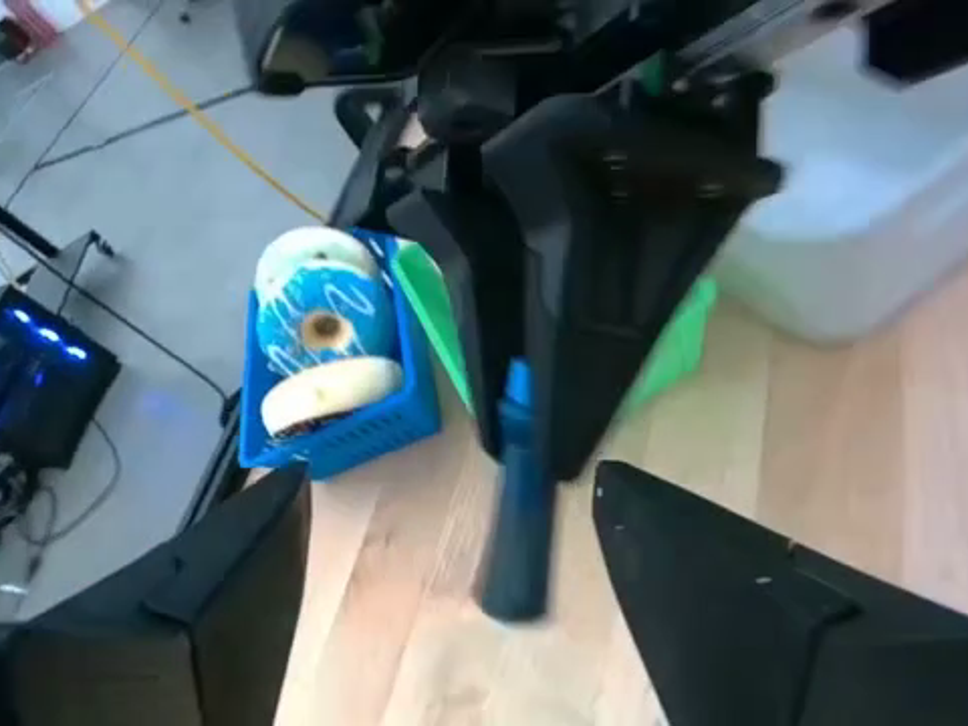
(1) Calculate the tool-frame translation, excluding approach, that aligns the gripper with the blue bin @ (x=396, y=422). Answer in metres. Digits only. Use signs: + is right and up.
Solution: (-0.008, -0.090)
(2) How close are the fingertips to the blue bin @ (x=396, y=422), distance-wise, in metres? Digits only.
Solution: 0.238
